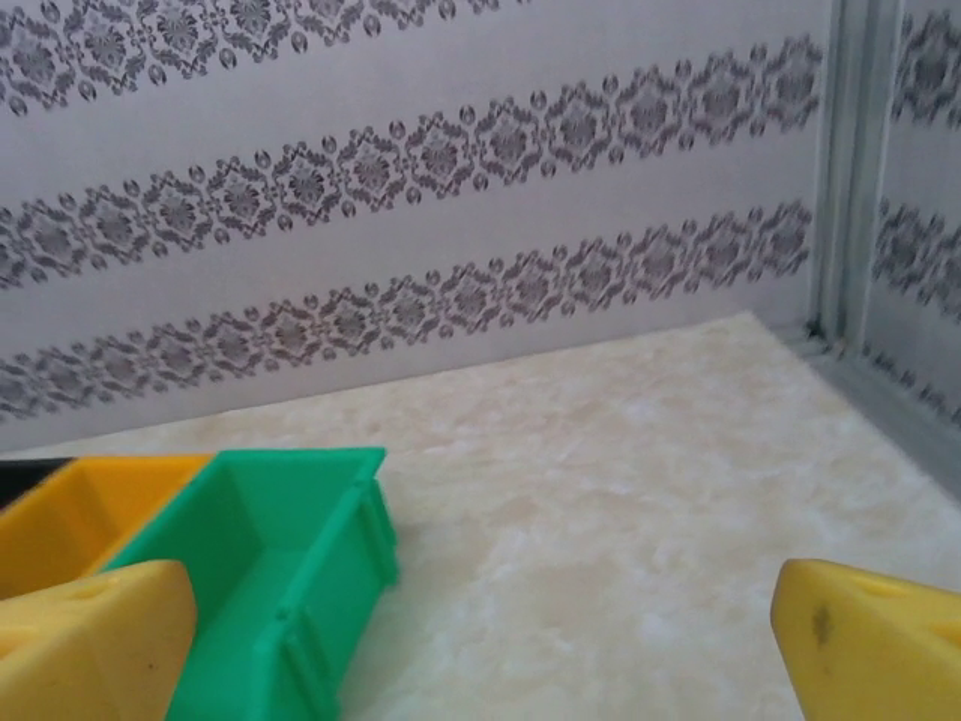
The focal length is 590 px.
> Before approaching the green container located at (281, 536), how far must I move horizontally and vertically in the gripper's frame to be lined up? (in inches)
It's 5.2 in left and 7.9 in down in the gripper's frame.
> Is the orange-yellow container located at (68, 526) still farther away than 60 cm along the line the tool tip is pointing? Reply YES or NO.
NO
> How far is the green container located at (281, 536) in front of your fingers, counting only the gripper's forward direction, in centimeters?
23.5 cm in the pointing direction.
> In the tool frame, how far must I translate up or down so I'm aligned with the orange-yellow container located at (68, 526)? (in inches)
Shift 7.9 in down.
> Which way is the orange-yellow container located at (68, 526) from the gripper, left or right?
The orange-yellow container located at (68, 526)? left.
